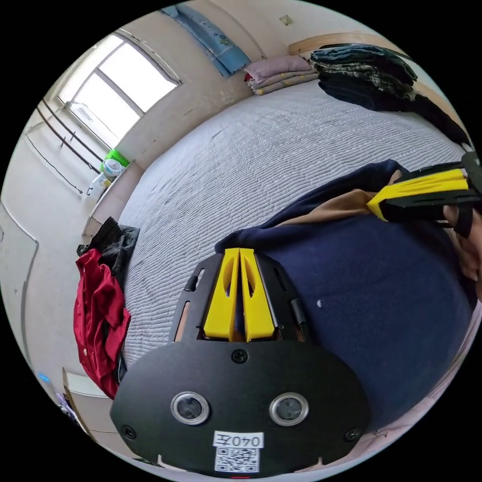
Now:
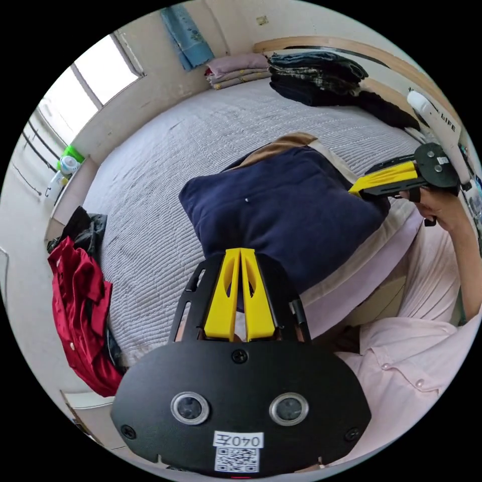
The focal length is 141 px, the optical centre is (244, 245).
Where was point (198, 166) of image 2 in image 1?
[241, 188]
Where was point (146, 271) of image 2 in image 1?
[165, 326]
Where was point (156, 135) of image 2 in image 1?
[198, 143]
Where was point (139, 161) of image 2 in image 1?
[178, 172]
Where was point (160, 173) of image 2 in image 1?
[196, 192]
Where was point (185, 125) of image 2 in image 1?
[228, 132]
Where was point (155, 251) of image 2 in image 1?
[176, 306]
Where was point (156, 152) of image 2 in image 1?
[196, 164]
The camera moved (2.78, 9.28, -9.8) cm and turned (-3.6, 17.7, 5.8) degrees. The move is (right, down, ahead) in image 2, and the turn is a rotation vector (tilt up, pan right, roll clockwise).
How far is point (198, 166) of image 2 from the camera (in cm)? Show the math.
In image 1: (241, 188)
Lens distortion: too large to triangulate
Depth by eye: about 35.1 cm
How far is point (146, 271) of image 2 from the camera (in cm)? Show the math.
In image 1: (165, 326)
Lens distortion: too large to triangulate
Depth by eye: about 26.1 cm
